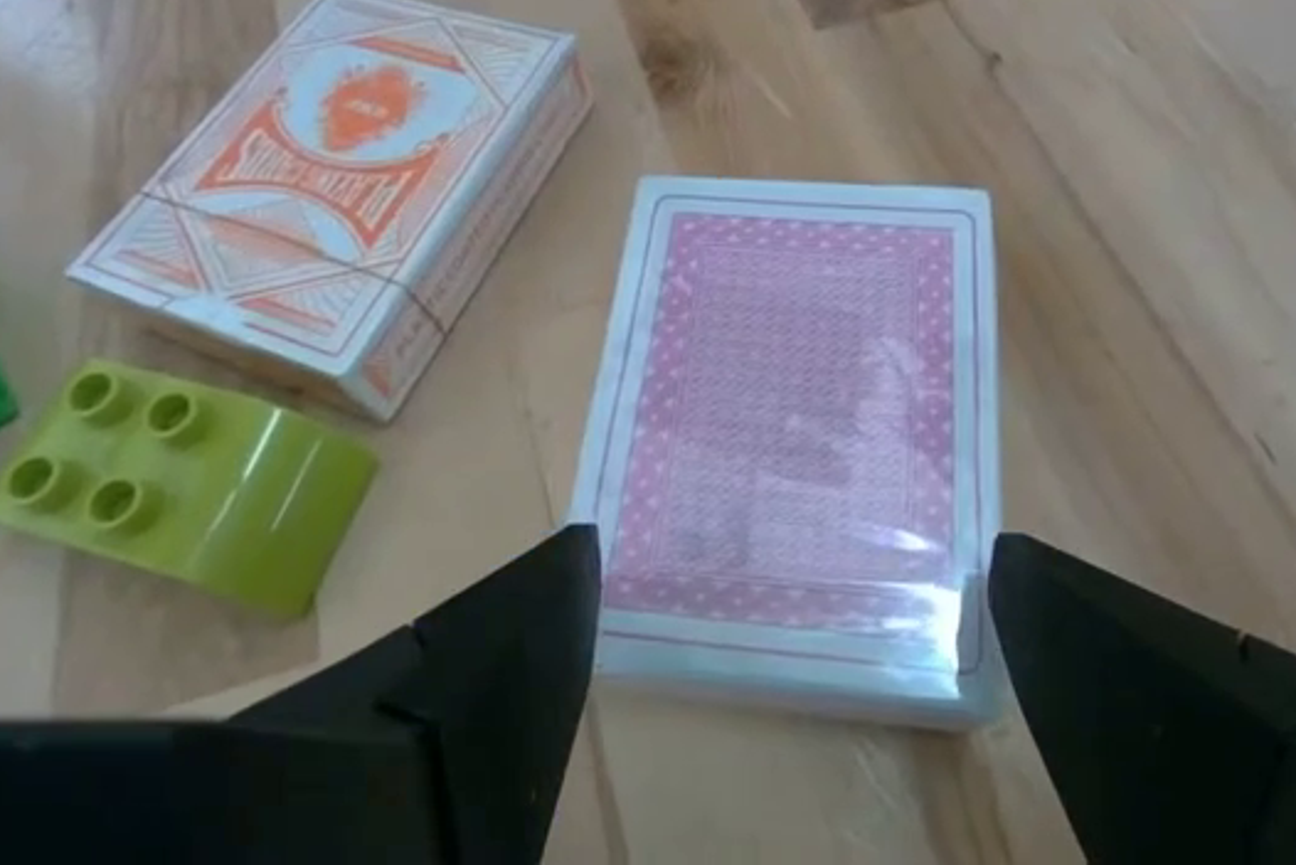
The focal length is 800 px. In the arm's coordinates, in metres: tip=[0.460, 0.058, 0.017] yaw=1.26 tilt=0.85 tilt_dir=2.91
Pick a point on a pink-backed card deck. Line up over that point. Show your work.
Pink-backed card deck: pixel (792, 471)
Going straight down, the gripper lands at: (801, 578)
Offset right in the picture ≈ 0.000 m
Offset up in the picture ≈ 0.017 m
Picture right, in the arm's axes = (cos(yaw), sin(yaw)) = (cos(1.26), sin(1.26)) = (0.306, 0.952)
Picture up, in the arm's axes = (-sin(yaw), cos(yaw)) = (-0.952, 0.306)
Move = offset right · picture right + offset up · picture up = 0.000 · (0.306, 0.952) + 0.017 · (-0.952, 0.306) = (-0.016, 0.005) m
Goal = tip + move = (0.460, 0.058) + (-0.016, 0.005) = (0.444, 0.063) m
Length of the move = √((-0.016)² + 0.005²) = 0.017 m
Lined up before moving (within 0.02 m)? 0.017 < 0.02, so yes
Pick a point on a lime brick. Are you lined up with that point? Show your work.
Lime brick: pixel (181, 481)
Going straight down, the gripper lands at: (801, 578)
Offset right in the picture ≈ -0.100 m
Offset up in the picture ≈ 0.017 m
Picture right, in the arm's axes = (cos(yaw), sin(yaw)) = (cos(1.26), sin(1.26)) = (0.306, 0.952)
Picture up, in the arm's axes = (-sin(yaw), cos(yaw)) = (-0.952, 0.306)
Move = offset right · picture right + offset up · picture up = -0.100 · (0.306, 0.952) + 0.017 · (-0.952, 0.306) = (-0.047, -0.090) m
Goal = tip + move = (0.460, 0.058) + (-0.047, -0.090) = (0.413, -0.032) m
Length of the move = √((-0.047)² + (-0.090)²) = 0.102 m
Lined up (within 0.02 m)? 0.102 ≥ 0.02, so no
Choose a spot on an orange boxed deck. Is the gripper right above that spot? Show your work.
Orange boxed deck: pixel (338, 188)
Going straight down, the gripper lands at: (801, 578)
Offset right in the picture ≈ -0.088 m
Offset up in the picture ≈ 0.080 m
Picture right, in the arm's axes = (cos(yaw), sin(yaw)) = (cos(1.26), sin(1.26)) = (0.306, 0.952)
Picture up, in the arm's axes = (-sin(yaw), cos(yaw)) = (-0.952, 0.306)
Move = offset right · picture right + offset up · picture up = -0.088 · (0.306, 0.952) + 0.080 · (-0.952, 0.306) = (-0.103, -0.059) m
Goal = tip + move = (0.460, 0.058) + (-0.103, -0.059) = (0.357, -0.001) m
Length of the move = √((-0.103)² + (-0.059)²) = 0.119 m
Lined up (within 0.02 m)? 0.119 ≥ 0.02, so no
